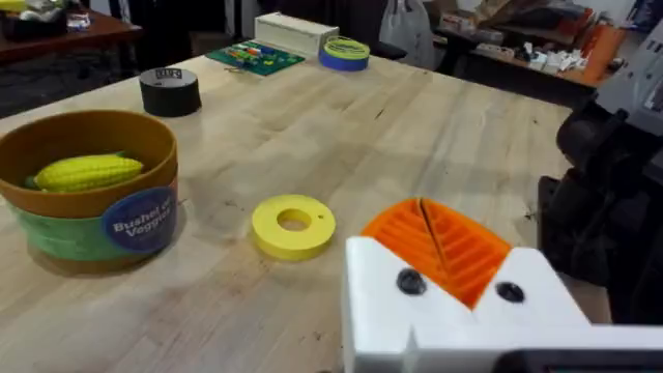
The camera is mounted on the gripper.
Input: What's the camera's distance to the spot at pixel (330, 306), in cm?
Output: From the viewpoint of this photo, the spot at pixel (330, 306) is 33.8 cm away.
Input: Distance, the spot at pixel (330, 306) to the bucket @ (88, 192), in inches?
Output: The straight-line distance between the spot at pixel (330, 306) and the bucket @ (88, 192) is 8.4 in.
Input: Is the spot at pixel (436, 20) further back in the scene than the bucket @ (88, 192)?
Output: yep
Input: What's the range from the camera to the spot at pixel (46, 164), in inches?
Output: Relative to the camera, the spot at pixel (46, 164) sits at a depth of 13.9 in.
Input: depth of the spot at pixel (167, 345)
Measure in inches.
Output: The camera is separated from the spot at pixel (167, 345) by 11.4 in.
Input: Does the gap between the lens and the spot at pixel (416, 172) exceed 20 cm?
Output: yep
